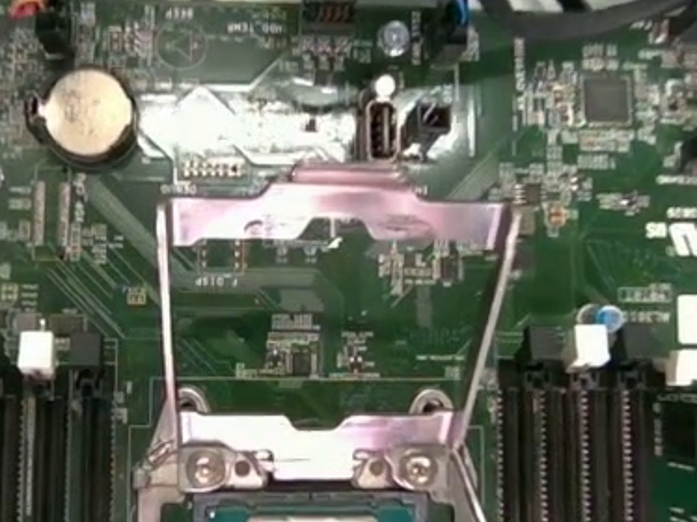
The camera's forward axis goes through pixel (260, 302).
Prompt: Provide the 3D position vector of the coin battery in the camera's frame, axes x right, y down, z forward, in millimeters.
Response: -39, -42, 166

